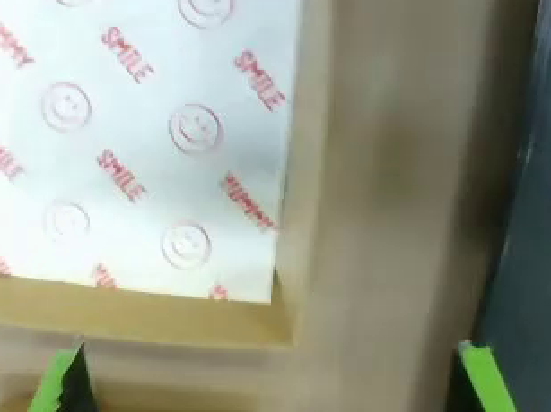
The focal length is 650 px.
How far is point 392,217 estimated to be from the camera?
0.231 meters

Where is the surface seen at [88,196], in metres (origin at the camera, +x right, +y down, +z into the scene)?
(-0.068, -0.003, 0.230)

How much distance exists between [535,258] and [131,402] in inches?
7.01

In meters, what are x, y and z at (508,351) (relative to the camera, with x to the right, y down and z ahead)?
(0.095, 0.060, 0.248)

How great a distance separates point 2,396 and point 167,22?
18.8 centimetres

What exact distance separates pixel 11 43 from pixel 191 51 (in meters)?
0.064

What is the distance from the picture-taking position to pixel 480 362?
0.409 feet

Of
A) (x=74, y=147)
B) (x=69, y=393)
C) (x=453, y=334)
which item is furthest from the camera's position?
(x=453, y=334)

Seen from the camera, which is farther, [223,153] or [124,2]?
[223,153]

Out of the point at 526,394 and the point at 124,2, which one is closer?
the point at 124,2

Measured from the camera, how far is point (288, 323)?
0.745ft

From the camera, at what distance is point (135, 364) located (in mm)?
263

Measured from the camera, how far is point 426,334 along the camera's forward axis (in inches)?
9.94

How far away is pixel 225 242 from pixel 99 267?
50 mm

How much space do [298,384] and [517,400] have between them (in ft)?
0.313

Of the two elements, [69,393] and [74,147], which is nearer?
[69,393]

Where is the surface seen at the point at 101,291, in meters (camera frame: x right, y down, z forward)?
(-0.066, 0.033, 0.242)

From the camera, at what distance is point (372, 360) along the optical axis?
0.849ft

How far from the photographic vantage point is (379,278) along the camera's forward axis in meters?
0.242

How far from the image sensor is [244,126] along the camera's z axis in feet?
0.715

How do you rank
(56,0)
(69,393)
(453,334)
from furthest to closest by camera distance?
(453,334)
(56,0)
(69,393)

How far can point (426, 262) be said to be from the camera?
0.239 meters
